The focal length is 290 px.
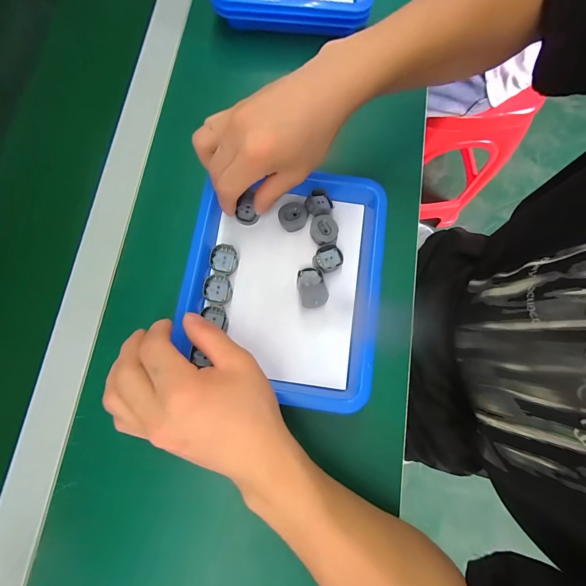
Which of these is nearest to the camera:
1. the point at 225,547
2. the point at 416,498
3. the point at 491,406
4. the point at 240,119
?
the point at 240,119

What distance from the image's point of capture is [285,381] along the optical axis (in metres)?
0.262

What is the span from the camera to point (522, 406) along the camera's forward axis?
228 millimetres

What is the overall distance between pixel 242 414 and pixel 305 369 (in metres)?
0.104

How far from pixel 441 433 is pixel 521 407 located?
0.138m

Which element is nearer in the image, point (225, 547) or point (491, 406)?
point (491, 406)

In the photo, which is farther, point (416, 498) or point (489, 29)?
point (416, 498)

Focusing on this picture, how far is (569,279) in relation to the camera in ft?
0.687

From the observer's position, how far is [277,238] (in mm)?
295

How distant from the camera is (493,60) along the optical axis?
26.0 centimetres

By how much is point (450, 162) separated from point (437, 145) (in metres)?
0.518

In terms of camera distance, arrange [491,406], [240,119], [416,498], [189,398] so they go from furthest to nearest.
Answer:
[416,498]
[491,406]
[240,119]
[189,398]

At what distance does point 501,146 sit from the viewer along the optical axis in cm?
73.7

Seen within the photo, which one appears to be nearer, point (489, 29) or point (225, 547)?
point (489, 29)

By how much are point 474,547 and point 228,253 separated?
49.48 inches

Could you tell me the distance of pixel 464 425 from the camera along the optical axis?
332 millimetres

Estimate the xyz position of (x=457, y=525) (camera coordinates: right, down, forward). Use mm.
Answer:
(553, 783, 977)

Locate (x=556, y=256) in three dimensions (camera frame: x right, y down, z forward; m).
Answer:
(0.211, -0.029, 0.232)

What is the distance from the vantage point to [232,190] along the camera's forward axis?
0.235 meters

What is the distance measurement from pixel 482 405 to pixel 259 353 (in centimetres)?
20.4

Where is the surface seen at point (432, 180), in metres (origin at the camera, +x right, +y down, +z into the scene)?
(0.559, -0.453, 1.162)

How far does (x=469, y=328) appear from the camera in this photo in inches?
11.53

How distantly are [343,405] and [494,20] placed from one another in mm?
323
